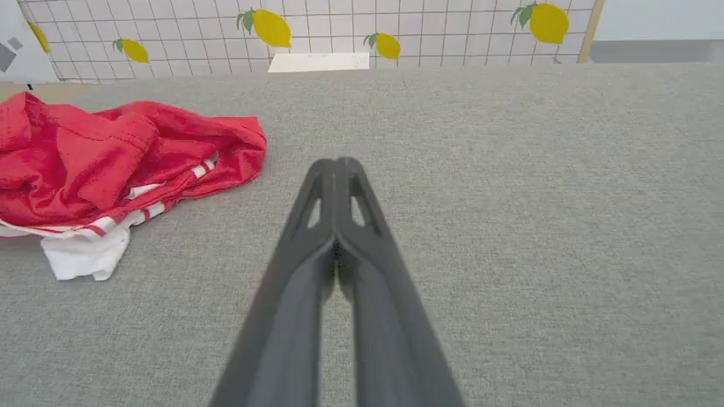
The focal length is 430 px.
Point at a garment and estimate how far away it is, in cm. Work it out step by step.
Position in the image: (84, 170)
Edges: (74, 279), (87, 111)
Apparent size = sqrt((87 - 74)**2 + (279 - 111)**2) = 169 px
Physical size ~ 11.3 cm
Depth = focal length * physical size / apparent size = 430 * 11.3 / 169 = 28.8 cm
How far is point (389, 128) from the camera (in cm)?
35.5
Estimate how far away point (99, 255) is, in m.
0.263
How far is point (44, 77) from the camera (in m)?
1.099
